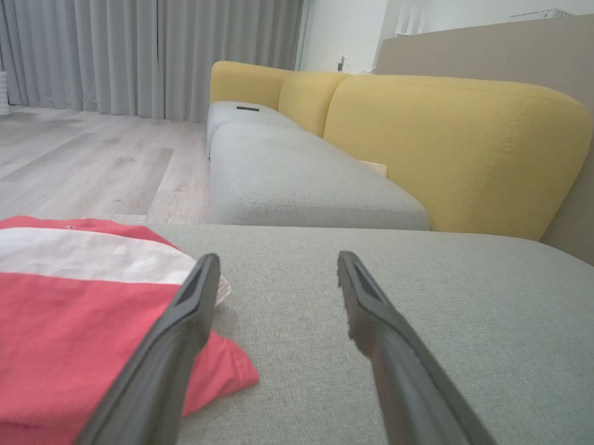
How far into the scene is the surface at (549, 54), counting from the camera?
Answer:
About 924 millimeters.
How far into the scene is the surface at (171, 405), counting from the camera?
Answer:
About 59 millimeters.
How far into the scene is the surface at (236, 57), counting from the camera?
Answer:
About 3400 millimeters.
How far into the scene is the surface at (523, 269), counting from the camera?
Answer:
About 488 millimeters.
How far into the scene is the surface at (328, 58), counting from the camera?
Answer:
About 2569 millimeters.
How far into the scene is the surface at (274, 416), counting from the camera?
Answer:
About 205 millimeters.
